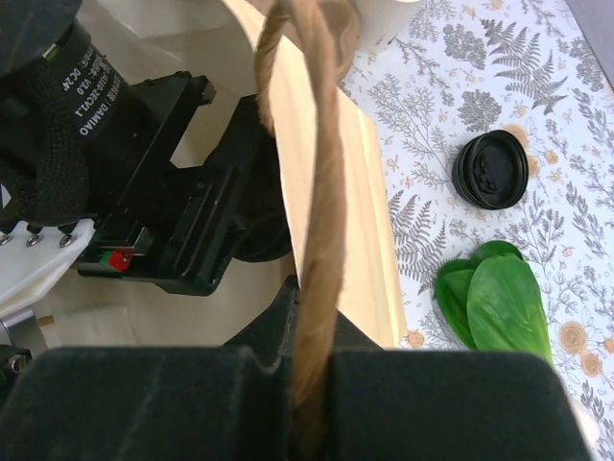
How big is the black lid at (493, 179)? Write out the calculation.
True span ≈ 9.1 cm
Endpoints: (477, 137), (504, 208)
Span in the image = √((504 - 477)² + (208 - 137)²) = 76 px
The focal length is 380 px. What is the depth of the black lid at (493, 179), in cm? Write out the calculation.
Distance = focal length × true span / span in the image = 380 × 9.1 / 76 = 45.5 cm
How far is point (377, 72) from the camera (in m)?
0.473
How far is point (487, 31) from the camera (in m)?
0.507
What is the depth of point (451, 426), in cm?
3.0
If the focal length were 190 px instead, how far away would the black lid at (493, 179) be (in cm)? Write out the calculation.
Distance = focal length × true span / span in the image = 190 × 9.1 / 76 = 22.8 cm
